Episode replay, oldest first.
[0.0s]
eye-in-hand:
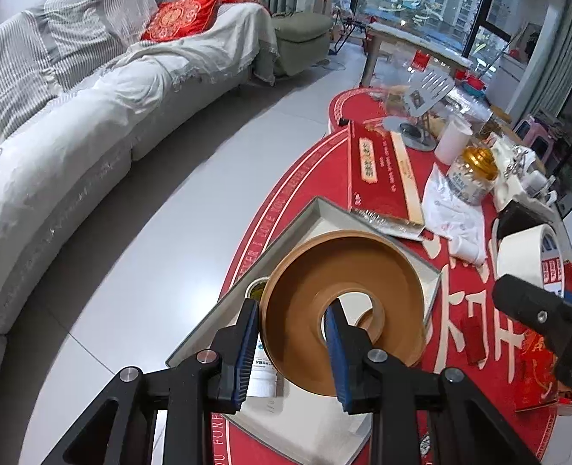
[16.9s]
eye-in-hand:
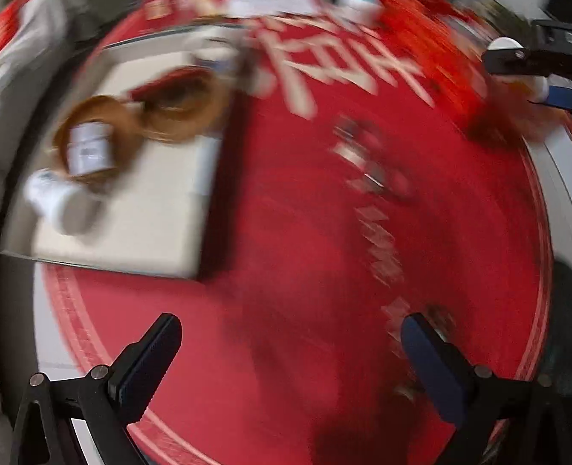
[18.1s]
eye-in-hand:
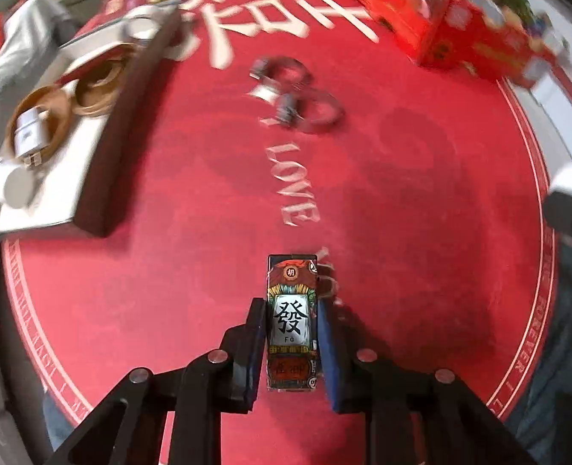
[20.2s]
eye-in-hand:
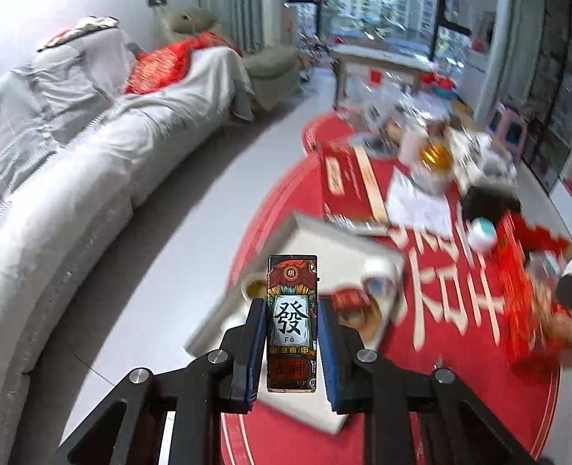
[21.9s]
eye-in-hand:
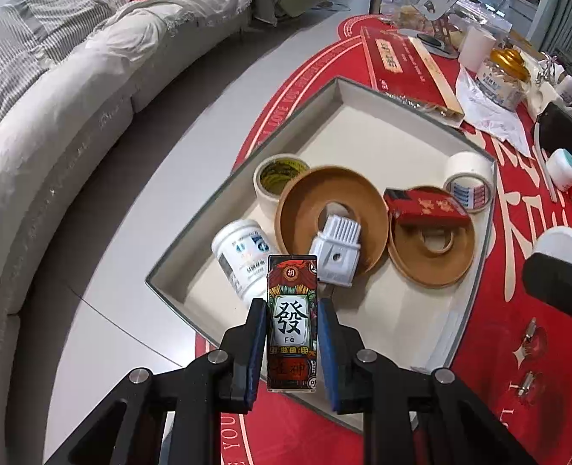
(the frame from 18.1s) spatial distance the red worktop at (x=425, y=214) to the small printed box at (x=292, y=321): 0.11 meters
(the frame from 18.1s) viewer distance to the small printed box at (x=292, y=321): 0.11 meters
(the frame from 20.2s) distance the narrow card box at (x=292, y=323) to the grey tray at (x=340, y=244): 0.34 meters
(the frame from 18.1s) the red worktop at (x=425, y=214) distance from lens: 0.15 meters
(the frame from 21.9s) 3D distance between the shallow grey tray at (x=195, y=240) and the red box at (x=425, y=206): 0.17 meters
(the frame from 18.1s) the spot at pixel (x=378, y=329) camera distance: 0.13 meters
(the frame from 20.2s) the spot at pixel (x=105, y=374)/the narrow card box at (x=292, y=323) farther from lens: the spot at pixel (x=105, y=374)
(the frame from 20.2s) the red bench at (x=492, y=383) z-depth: 0.25 meters
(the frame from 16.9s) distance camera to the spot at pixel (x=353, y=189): 0.20 meters
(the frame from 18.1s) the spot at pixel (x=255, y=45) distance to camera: 0.20 meters
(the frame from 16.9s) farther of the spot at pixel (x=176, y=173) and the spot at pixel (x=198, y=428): the spot at pixel (x=176, y=173)
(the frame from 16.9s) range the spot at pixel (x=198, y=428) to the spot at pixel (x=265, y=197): 0.17 meters
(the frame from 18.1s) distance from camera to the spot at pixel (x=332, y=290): 0.14 meters
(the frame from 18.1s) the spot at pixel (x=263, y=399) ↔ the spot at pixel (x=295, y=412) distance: 0.02 meters
